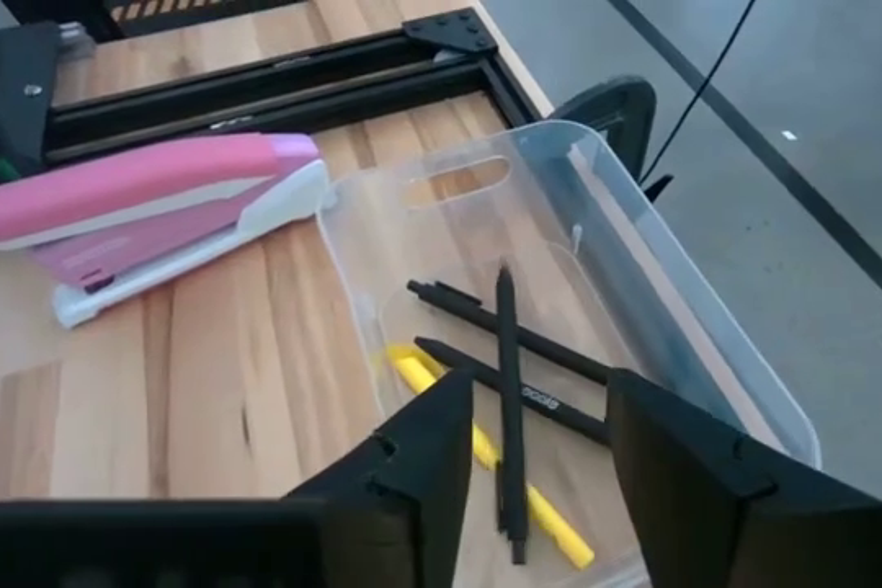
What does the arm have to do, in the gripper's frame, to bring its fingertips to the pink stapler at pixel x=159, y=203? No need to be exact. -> left 187 mm, then up 5 mm, then forward 180 mm
